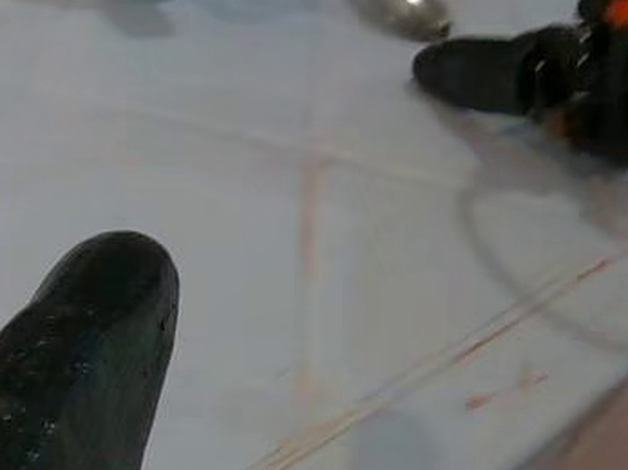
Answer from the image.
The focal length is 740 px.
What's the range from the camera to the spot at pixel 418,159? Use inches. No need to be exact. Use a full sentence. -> Relative to the camera, the spot at pixel 418,159 sits at a depth of 10in.
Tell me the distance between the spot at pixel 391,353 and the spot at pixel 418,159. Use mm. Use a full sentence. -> Taking depth into account, the spot at pixel 391,353 and the spot at pixel 418,159 are 95mm apart.
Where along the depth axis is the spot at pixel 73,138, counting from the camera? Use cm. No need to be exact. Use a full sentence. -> The spot at pixel 73,138 has a depth from the camera of 25cm.
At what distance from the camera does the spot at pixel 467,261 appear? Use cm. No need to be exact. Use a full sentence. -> Along the camera's viewing axis, the spot at pixel 467,261 is 23cm out.
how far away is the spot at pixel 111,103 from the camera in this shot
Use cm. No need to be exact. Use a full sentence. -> The distance from the camera to the spot at pixel 111,103 is 27cm.
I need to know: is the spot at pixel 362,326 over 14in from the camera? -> No.
